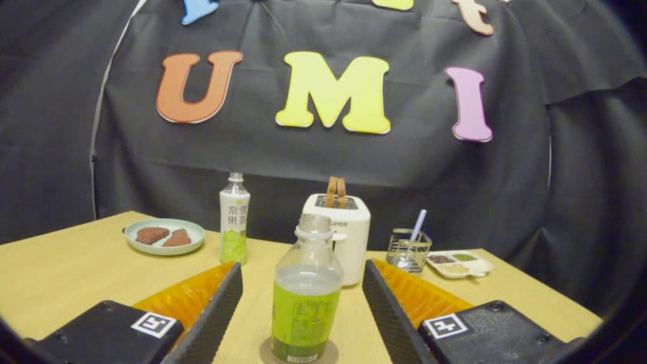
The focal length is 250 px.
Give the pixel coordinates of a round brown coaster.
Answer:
[326,362]

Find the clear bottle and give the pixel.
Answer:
(306, 301)

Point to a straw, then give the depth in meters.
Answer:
[419, 225], 0.524 meters

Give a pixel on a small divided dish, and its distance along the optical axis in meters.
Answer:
[458, 264], 0.481 meters

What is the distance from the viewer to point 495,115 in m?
0.66

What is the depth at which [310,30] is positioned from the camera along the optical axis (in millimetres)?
658

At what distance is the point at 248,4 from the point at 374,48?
49.4cm

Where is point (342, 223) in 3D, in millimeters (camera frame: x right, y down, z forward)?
(32, 80, 405)

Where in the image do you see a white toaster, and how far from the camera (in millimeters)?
(346,228), 406 millimeters

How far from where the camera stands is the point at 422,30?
0.68 metres

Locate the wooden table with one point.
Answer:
(63, 278)

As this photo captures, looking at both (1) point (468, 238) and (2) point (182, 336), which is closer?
(2) point (182, 336)

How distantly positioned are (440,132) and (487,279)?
49.0 centimetres

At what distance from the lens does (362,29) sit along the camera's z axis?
2.200 ft

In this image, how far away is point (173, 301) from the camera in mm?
86

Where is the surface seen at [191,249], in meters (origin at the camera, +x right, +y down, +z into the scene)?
(-0.291, 0.177, 0.473)

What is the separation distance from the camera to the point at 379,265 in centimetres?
14.5

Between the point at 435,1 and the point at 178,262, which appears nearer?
the point at 178,262

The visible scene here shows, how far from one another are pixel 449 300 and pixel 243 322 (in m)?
0.30

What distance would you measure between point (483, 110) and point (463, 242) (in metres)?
0.50

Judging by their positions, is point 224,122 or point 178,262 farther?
point 224,122

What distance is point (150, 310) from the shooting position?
73 millimetres

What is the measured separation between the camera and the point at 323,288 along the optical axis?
180 millimetres
